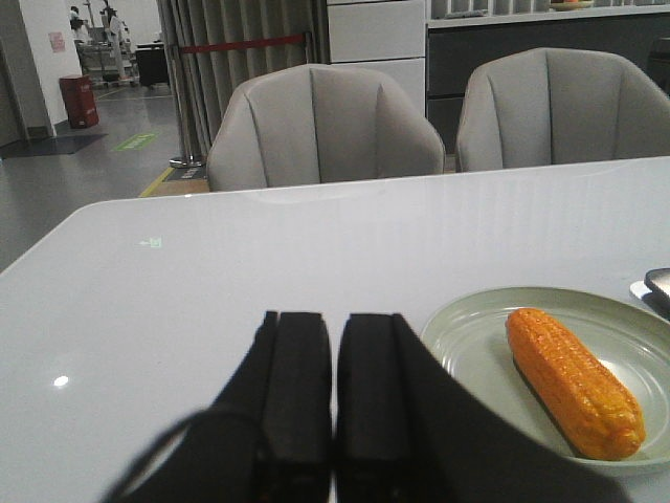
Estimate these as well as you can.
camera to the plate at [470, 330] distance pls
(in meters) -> 0.423 meters
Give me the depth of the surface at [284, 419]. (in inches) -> 3.1 inches
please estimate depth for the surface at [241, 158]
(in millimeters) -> 1053 millimeters
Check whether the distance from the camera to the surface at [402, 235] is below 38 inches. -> yes
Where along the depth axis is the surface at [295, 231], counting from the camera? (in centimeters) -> 69.3 centimeters
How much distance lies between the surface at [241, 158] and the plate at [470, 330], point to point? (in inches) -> 28.9 inches
